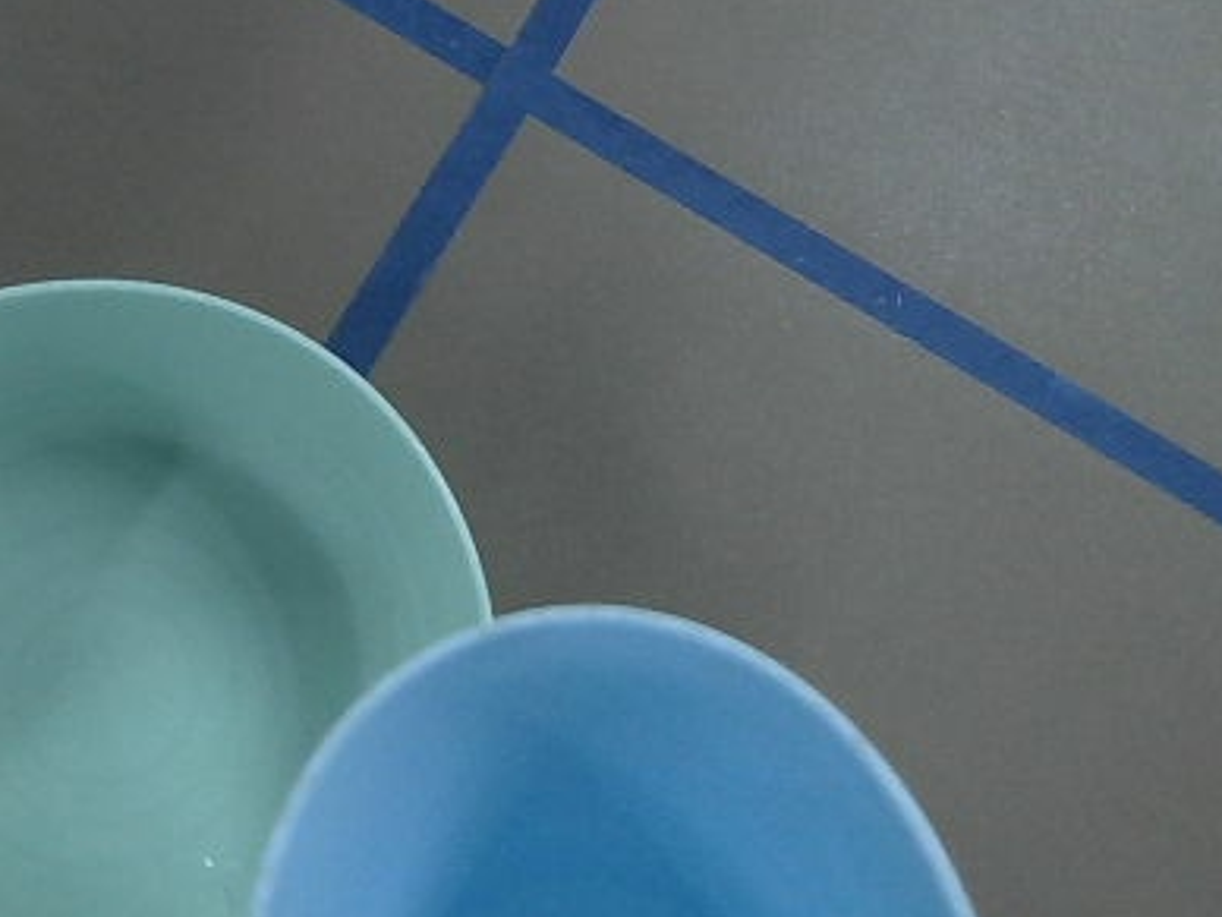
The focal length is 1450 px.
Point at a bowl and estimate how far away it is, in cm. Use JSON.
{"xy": [590, 824], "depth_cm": 15.0}
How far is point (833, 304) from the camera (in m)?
0.289
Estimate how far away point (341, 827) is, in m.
0.129
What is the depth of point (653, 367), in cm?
28.1
